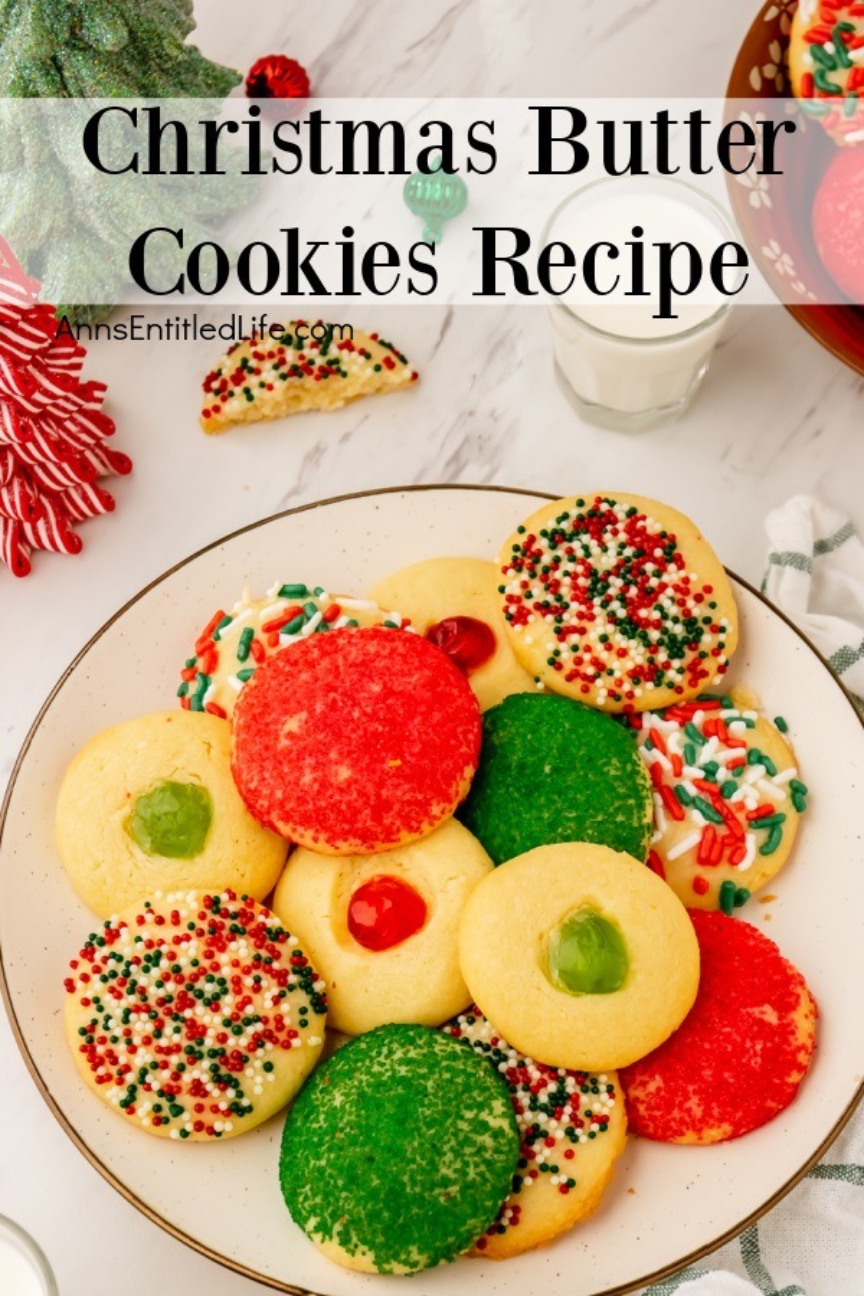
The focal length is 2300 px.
Between the red sugar-coated cookie near (356, 739) and the green christmas ornament near (435, 199), the one that lies farther from the camera is the green christmas ornament.
The Euclidean distance from the spot at pixel (186, 185) to the red sugar-coated cookie near (356, 739) measures 0.204 meters.
In camera coordinates, the glass of milk near (624, 326) has a depth of 0.645 meters.
The Euclidean distance from the cookie with red and green sprinkles near (195, 1015) to the green christmas ornament near (435, 199) measures 0.268 meters.
